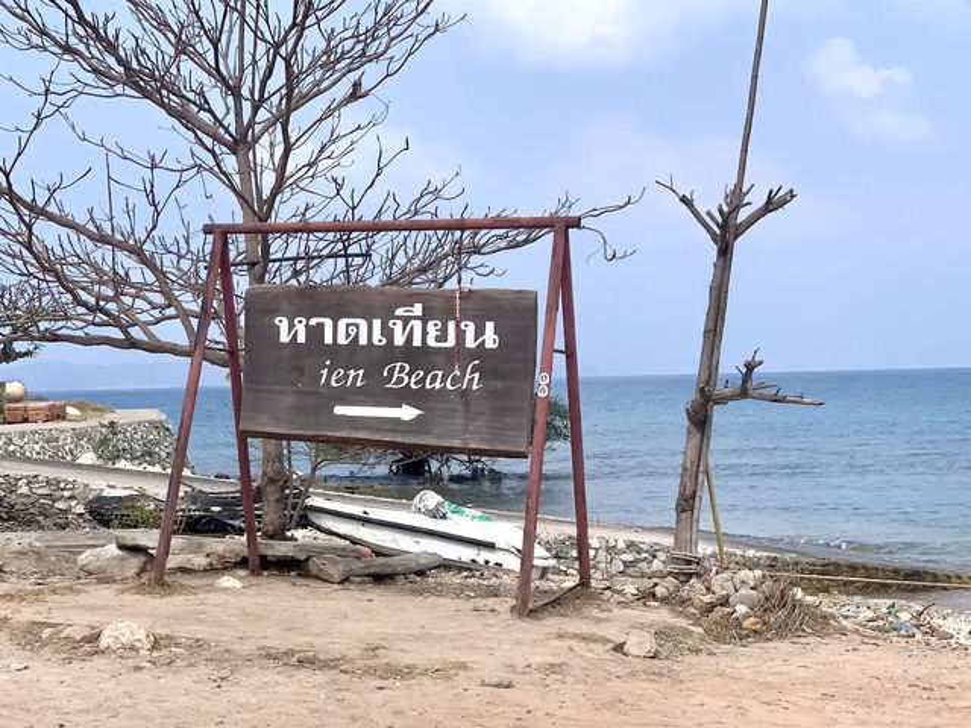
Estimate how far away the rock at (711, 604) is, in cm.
912.5
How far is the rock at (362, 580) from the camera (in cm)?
1004.3
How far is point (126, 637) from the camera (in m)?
6.701
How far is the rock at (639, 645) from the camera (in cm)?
733.2
